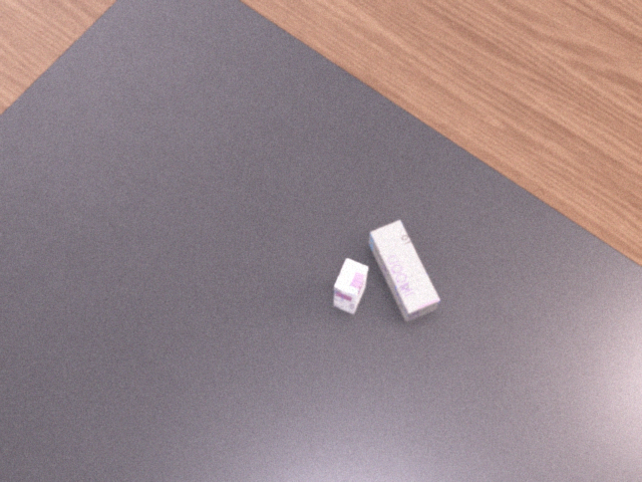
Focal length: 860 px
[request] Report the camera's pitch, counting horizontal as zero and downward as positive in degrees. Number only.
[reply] 69
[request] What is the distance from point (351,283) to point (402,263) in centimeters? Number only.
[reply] 6.2
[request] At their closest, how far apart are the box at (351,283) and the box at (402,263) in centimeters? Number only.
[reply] 2.1
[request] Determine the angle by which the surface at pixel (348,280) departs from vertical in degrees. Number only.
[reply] 90
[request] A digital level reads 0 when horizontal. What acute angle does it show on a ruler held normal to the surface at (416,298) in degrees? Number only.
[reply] 90
